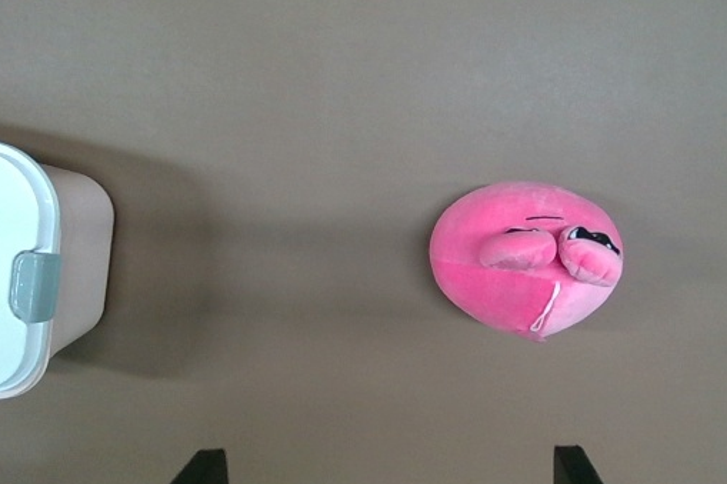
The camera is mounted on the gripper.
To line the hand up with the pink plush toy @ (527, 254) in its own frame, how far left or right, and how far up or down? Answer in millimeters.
91 millimeters to the right / 30 millimeters up
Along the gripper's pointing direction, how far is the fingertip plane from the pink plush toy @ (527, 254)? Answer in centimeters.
approx. 27.2 centimeters
